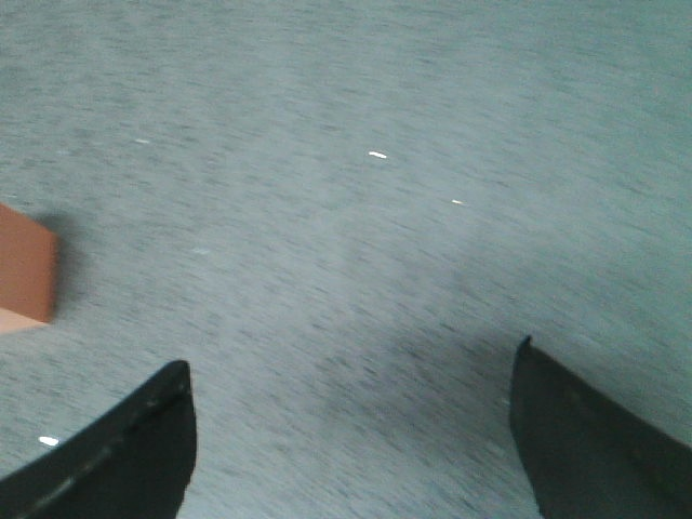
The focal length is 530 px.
range to the orange cube at x=24, y=275 ... 30.6 centimeters.
pixel x=338, y=349 observed depth ... 30.1 centimeters.
sensor-to-pixel x=508, y=479 distance ... 27.1 centimeters.
line length the orange cube at x=24, y=275 to pixel x=449, y=489 ... 26.0 centimeters.
pixel x=172, y=458 range from camera ... 9.9 centimeters.
depth of pixel x=600, y=141 ... 33.5 centimeters.
camera-to-pixel x=537, y=68 distance ... 35.9 centimeters.
